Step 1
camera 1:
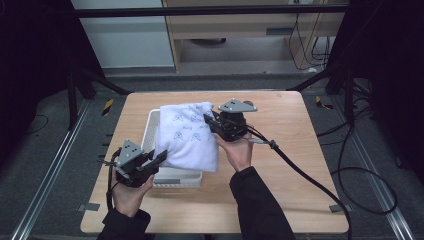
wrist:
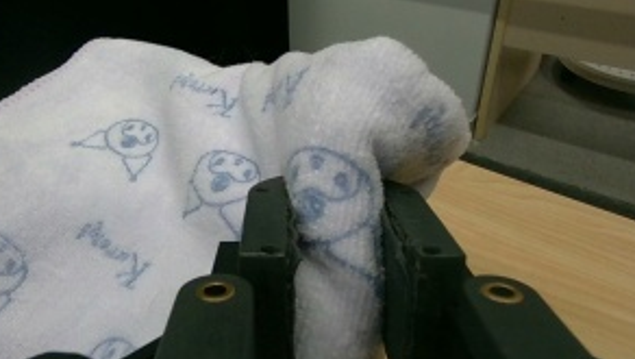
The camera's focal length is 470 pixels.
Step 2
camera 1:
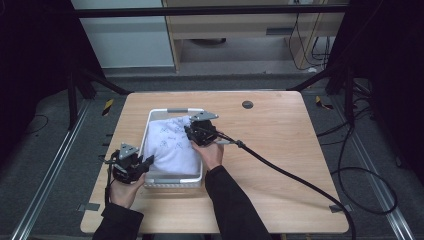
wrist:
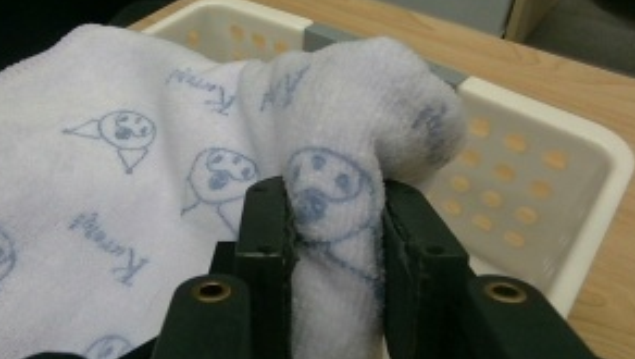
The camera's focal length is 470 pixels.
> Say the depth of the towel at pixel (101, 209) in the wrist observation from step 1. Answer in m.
Approx. 0.124 m
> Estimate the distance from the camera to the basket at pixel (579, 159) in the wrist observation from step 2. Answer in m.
Approx. 0.173 m
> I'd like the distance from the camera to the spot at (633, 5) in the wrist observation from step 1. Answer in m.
Approx. 1.145 m
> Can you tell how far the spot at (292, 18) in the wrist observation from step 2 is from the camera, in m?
Approx. 0.233 m
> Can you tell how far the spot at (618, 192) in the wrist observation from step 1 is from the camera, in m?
Approx. 1.313 m
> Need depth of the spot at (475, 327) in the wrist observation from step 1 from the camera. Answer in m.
Approx. 0.067 m
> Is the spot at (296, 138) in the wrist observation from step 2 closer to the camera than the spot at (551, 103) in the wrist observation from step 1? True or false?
True
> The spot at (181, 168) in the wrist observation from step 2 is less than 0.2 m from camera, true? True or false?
True
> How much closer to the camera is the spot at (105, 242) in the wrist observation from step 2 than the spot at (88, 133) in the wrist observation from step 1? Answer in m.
0.033 m
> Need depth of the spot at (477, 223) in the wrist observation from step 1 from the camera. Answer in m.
Approx. 0.419 m
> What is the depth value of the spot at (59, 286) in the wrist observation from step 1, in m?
Approx. 0.107 m
